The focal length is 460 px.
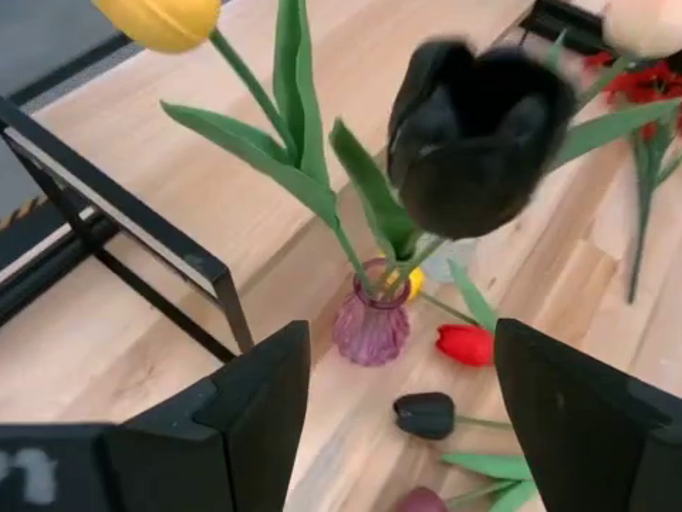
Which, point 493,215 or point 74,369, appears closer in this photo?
point 493,215

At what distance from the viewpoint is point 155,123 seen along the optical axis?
315mm

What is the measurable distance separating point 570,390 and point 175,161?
0.915 ft

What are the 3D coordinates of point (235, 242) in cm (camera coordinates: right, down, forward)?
(-6.0, -0.8, 26.8)

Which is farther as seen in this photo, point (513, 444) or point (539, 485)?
point (513, 444)

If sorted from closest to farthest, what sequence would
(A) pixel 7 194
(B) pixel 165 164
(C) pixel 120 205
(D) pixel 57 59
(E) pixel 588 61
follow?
(C) pixel 120 205, (B) pixel 165 164, (E) pixel 588 61, (A) pixel 7 194, (D) pixel 57 59

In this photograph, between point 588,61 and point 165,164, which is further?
point 588,61

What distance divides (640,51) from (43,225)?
1.493ft

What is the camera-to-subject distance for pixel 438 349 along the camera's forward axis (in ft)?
1.288

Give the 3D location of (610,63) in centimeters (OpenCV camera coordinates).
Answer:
(36.0, -25.8, 59.4)

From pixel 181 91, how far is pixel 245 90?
44mm

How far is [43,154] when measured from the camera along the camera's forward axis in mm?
269

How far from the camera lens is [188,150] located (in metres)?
0.304

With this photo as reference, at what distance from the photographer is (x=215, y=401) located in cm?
6.7

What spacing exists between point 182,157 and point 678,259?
0.477 metres

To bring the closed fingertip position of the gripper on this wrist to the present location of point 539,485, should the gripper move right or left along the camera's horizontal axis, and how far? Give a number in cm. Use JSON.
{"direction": "right", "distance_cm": 2.2}

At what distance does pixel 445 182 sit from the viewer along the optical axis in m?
0.085

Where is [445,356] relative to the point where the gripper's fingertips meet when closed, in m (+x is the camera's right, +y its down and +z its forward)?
(0.074, 0.066, 0.282)

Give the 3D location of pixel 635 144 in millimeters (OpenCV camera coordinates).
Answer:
(350, -133, 526)

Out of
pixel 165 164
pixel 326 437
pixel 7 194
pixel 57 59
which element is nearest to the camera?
pixel 165 164

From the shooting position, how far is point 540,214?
18.67 inches

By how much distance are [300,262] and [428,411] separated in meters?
0.178

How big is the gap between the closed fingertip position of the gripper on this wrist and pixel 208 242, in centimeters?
18.5

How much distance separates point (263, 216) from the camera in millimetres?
278

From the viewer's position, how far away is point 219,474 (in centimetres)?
5.5

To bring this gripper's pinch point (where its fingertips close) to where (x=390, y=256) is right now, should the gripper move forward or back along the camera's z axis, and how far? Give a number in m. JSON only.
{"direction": "forward", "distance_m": 0.075}

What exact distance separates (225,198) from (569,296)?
1.076ft
